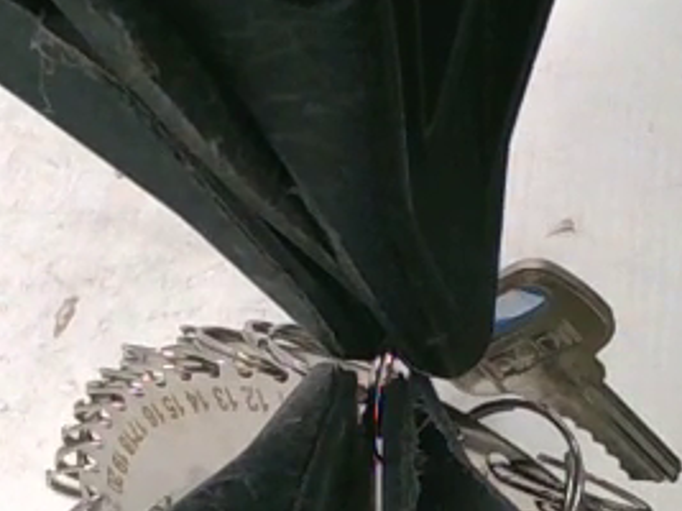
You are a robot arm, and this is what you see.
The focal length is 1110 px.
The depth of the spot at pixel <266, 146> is 9.6 cm.
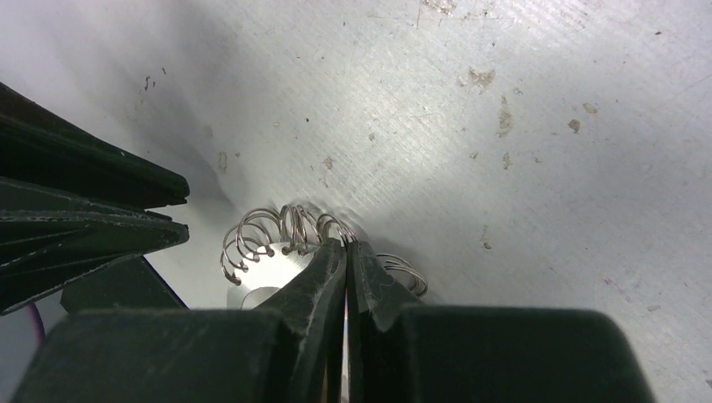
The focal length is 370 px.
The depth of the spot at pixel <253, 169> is 17.7 cm.
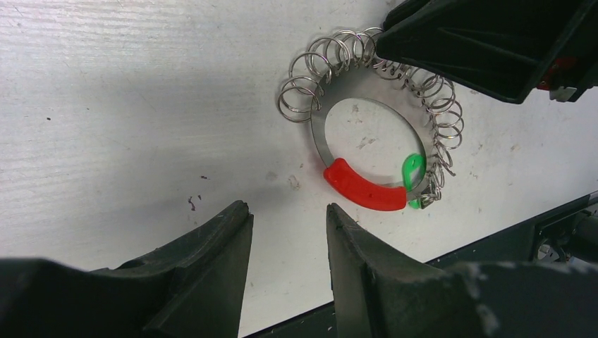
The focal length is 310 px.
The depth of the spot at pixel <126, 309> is 5.0 cm.
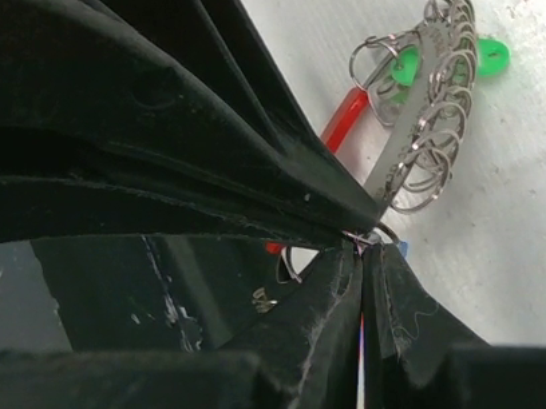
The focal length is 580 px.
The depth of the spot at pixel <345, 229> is 14.9 cm.
